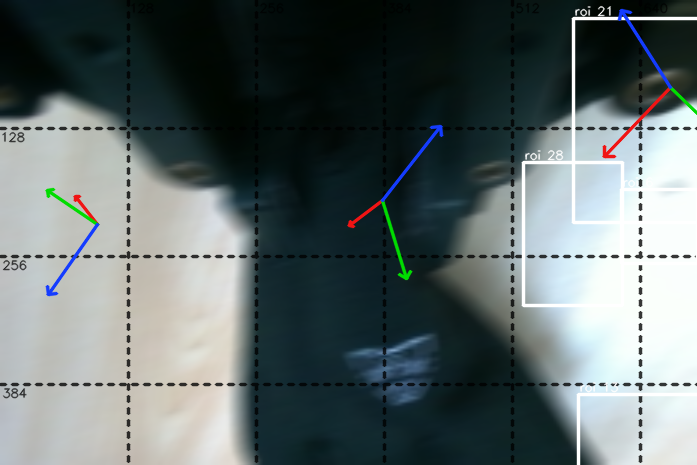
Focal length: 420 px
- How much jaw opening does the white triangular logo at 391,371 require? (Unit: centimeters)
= 1.4
